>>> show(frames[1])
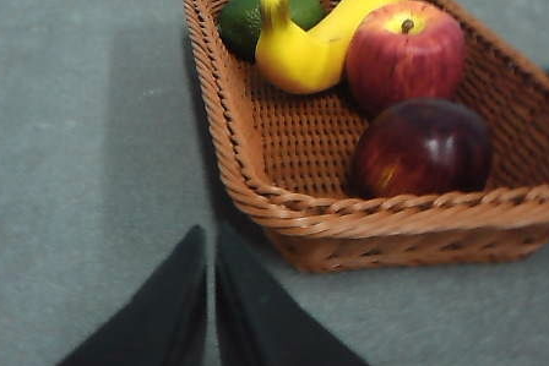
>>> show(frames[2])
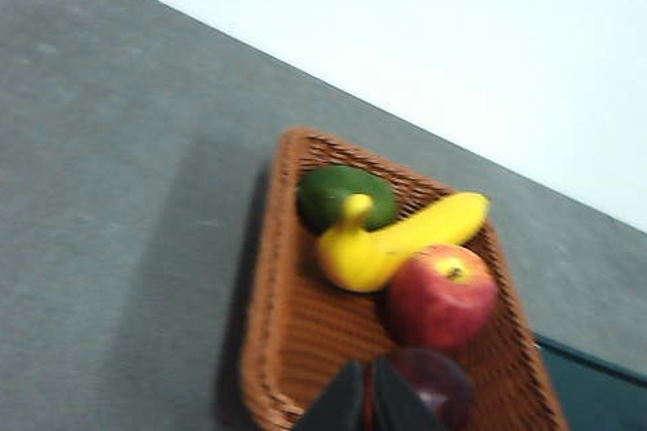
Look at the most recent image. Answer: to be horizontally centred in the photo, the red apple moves left.
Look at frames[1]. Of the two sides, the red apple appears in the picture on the right.
